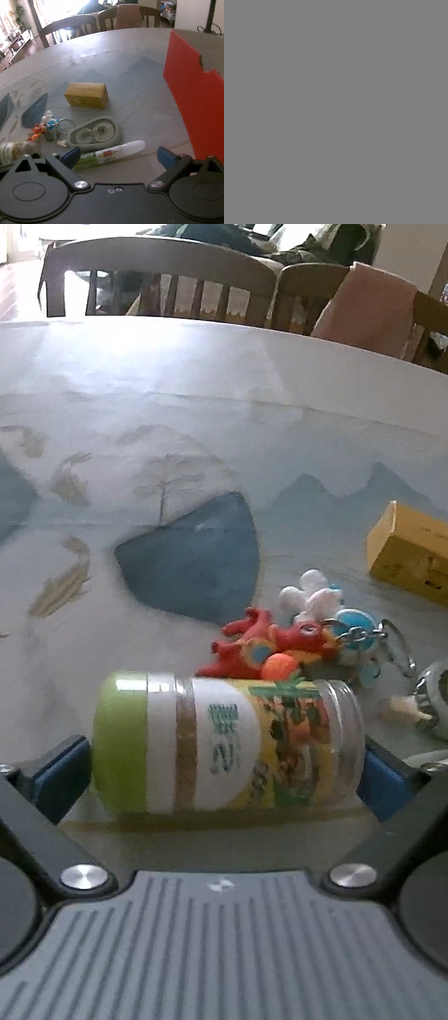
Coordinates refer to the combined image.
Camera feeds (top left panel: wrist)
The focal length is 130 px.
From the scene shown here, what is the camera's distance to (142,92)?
0.208 meters

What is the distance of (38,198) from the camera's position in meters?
0.040

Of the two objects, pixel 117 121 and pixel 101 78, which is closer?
pixel 117 121

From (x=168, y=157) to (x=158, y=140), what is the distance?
7.2 cm

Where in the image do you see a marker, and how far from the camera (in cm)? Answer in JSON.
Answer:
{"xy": [112, 155], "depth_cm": 14.5}

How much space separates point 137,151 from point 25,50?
11.990ft

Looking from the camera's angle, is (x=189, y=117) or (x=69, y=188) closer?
(x=69, y=188)

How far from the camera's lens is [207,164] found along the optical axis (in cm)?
6.4

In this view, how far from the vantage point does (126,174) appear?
139 mm

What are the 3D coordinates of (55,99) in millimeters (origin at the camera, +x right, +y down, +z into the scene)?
(-107, -25, 227)

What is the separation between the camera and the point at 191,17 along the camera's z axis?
53.5cm

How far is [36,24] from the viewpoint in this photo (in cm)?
269.2

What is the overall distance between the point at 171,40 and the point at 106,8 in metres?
1.959

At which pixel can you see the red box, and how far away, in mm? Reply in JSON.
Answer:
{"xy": [207, 106], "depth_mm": 114}

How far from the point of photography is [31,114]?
0.214 metres

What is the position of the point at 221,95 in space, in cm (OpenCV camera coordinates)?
(10.3, -1.8, 8.8)

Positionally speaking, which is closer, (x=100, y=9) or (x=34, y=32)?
(x=100, y=9)

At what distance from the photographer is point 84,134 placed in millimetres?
167

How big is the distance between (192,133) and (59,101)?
22.2 cm
